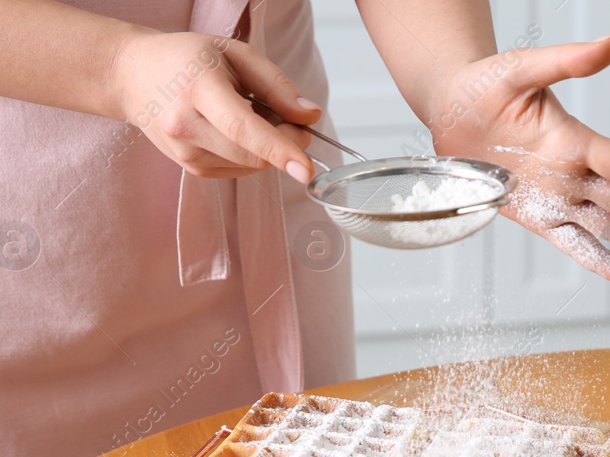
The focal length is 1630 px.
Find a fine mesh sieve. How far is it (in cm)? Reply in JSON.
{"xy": [399, 177], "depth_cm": 79.8}
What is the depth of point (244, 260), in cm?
87.5
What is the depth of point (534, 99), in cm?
81.7
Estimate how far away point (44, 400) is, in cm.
84.5
